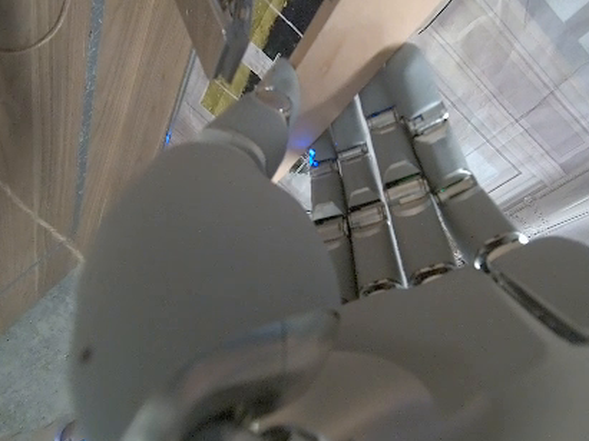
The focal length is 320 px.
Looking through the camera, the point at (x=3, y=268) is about 59.5 cm away.
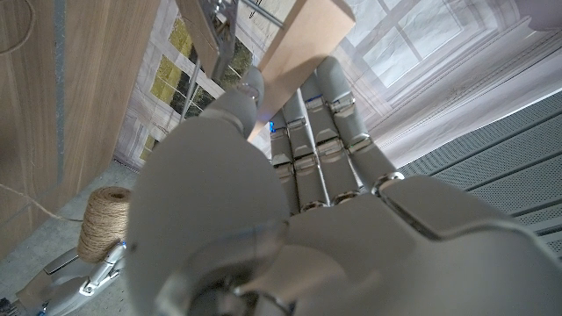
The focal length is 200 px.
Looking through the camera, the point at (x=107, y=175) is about 92.6 cm away.
